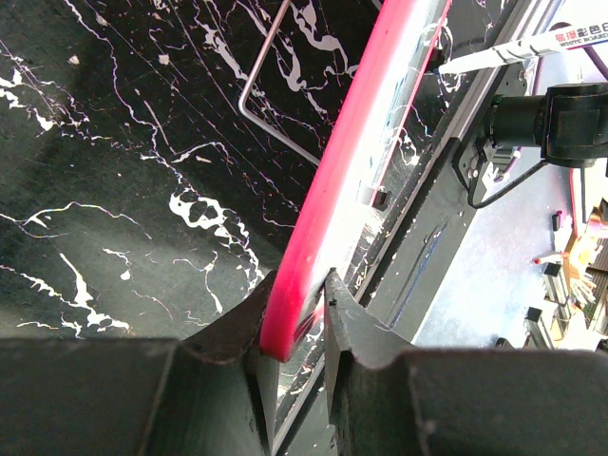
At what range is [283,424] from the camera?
1.213ft

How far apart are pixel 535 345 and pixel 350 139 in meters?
0.937

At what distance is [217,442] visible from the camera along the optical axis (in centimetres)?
5.6

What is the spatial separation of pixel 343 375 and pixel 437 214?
0.423m

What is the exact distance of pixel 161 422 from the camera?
3.5 cm

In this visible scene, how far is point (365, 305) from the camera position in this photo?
40.4cm

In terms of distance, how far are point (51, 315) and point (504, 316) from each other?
71.2 centimetres

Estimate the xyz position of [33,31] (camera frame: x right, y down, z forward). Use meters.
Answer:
(-0.135, -0.099, 0.182)

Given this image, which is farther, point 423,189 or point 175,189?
point 423,189

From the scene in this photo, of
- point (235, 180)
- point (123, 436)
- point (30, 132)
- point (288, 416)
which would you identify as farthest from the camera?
point (288, 416)

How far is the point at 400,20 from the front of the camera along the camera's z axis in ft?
0.327

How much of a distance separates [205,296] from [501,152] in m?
0.457

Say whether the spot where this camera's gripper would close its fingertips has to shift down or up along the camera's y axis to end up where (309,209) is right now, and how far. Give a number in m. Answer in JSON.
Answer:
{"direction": "up", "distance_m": 0.025}

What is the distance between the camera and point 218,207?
10.52 inches

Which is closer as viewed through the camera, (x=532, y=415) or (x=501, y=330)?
(x=532, y=415)

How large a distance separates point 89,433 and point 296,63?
29.5cm

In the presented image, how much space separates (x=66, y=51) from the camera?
7.56 inches

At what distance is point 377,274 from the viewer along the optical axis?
416mm

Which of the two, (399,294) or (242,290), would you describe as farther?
(399,294)

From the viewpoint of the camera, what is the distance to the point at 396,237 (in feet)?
1.400

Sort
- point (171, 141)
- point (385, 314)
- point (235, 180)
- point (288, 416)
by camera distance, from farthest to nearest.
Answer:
point (385, 314), point (288, 416), point (235, 180), point (171, 141)

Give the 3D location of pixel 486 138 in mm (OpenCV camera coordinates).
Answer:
(236, -121, 478)

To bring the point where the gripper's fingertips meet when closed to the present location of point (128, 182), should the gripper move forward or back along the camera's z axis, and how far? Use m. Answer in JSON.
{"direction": "forward", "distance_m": 0.075}

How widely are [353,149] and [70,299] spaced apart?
0.658 feet

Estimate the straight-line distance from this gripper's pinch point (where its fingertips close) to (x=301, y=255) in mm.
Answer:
50

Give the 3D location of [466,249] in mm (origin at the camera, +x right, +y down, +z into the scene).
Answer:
(231, 26, 529)

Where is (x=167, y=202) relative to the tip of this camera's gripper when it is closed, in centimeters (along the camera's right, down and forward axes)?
(-8.8, -3.8, 9.3)
